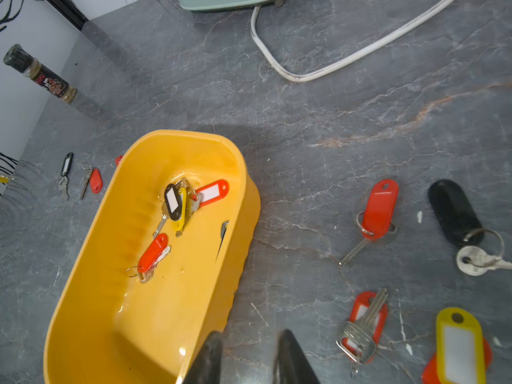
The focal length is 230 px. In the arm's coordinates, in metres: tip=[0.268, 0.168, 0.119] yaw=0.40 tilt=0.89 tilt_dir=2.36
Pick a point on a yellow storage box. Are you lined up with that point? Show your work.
Yellow storage box: at (127, 338)
Where the gripper would land, going straight down: (309, 314)
Gap right in the picture ~ -0.203 m
Gap up in the picture ~ -0.031 m
Picture right, in the arm's axes = (cos(yaw), sin(yaw)) = (cos(0.40), sin(0.40)) = (0.921, 0.389)
Picture up, in the arm's axes = (-sin(yaw), cos(yaw)) = (-0.389, 0.921)
Move = gap right * picture right + gap up * picture up = -0.203 * (0.921, 0.389) + (-0.031) * (-0.389, 0.921) = (-0.175, -0.108) m
Target = tip + move = (0.268, 0.168) + (-0.175, -0.108) = (0.093, 0.060) m
Distance to move = sqrt((-0.175)**2 + (-0.108)**2) = 0.206 m
Lined up (within 0.02 m)? 0.206 >= 0.02, so no
